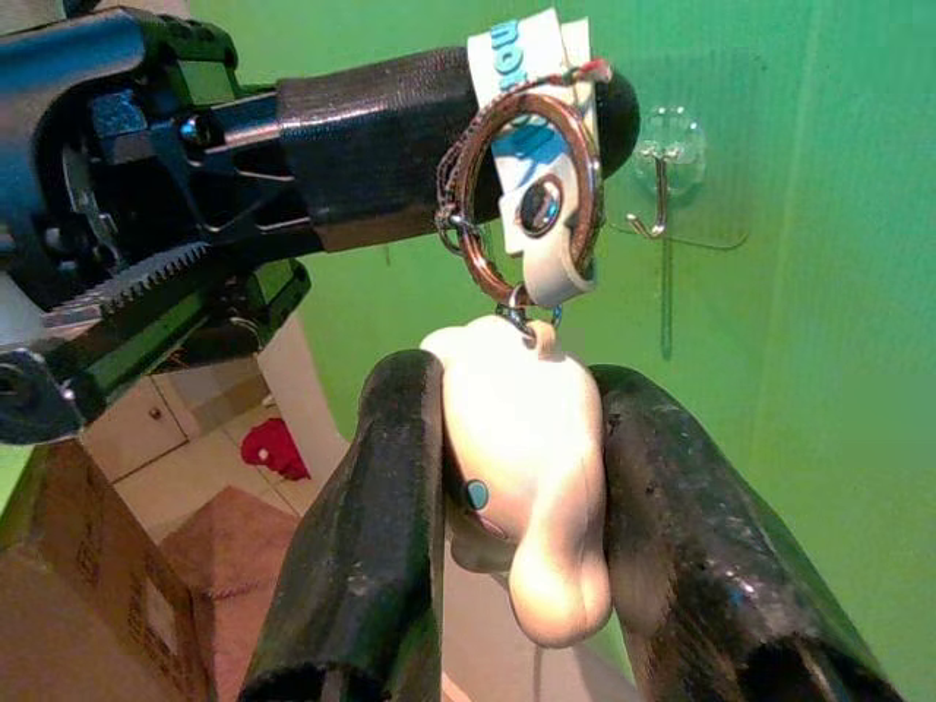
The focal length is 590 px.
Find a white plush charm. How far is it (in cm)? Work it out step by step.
Location: (521, 402)
Opposite edges: (502, 318), (551, 644)
Size in pixels = sqrt((551 - 502)^2 + (644 - 318)^2) = 330 px
Real size: about 4.5 cm
Distance from the camera = focal length * real size / size in pixels = 590 * 4.5 / 330 = 8.0 cm
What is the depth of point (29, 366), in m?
0.07
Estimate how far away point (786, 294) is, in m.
0.18
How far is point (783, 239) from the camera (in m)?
0.17
